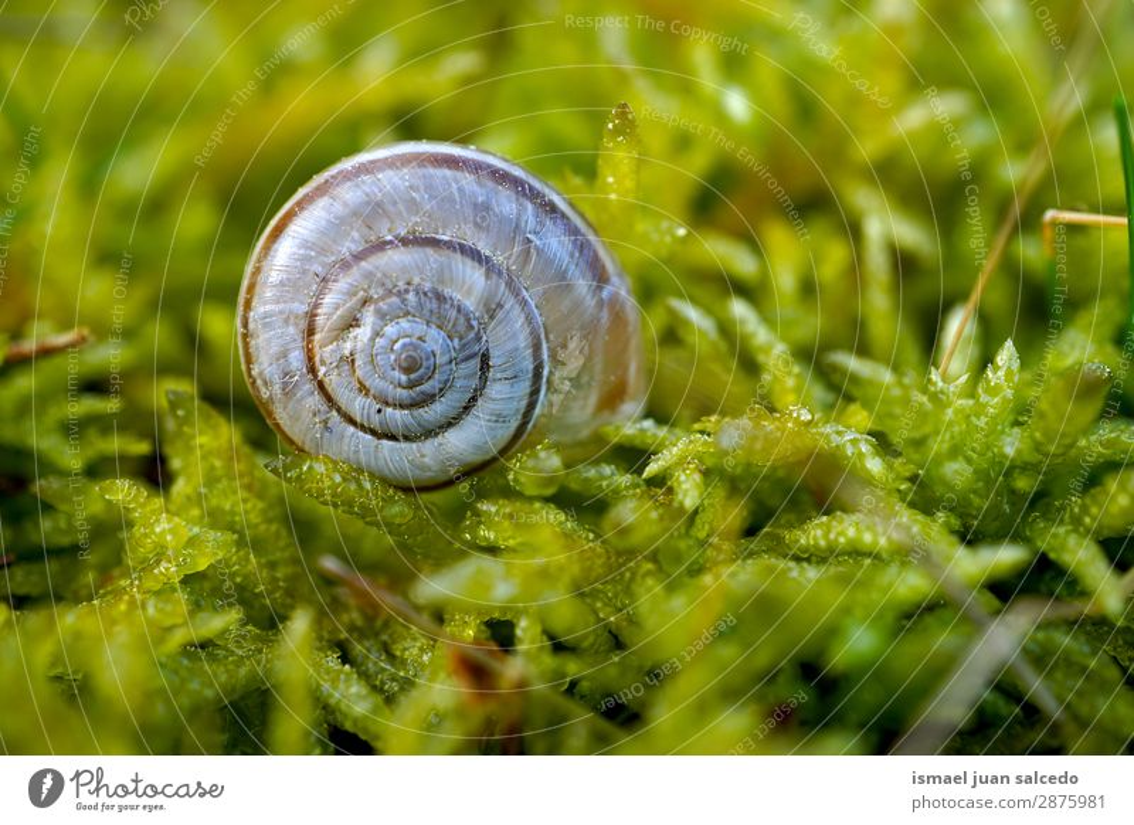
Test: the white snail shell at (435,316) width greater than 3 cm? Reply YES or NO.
NO
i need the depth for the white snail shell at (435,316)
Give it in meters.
Looks like 0.045 m.
